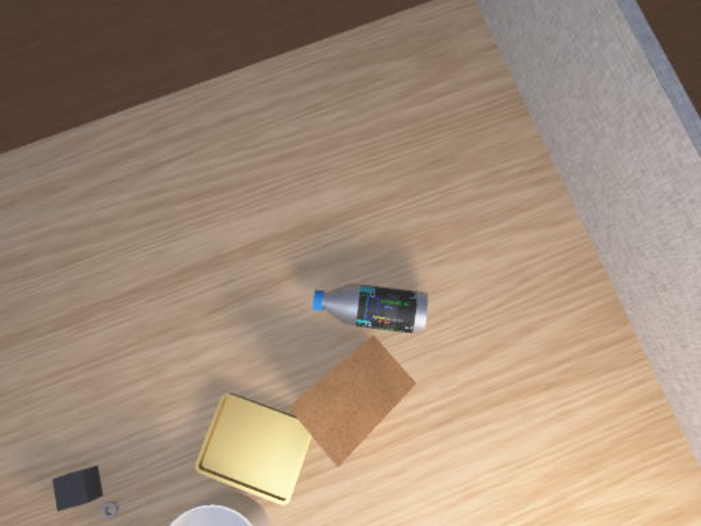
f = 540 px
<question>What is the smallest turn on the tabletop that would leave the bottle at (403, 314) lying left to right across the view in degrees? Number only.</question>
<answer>7</answer>
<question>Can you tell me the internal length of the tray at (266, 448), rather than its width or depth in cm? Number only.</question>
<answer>13</answer>
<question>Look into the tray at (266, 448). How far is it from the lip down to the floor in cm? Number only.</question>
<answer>2</answer>
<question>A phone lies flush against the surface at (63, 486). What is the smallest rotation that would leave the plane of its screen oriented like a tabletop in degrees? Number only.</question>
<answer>0</answer>
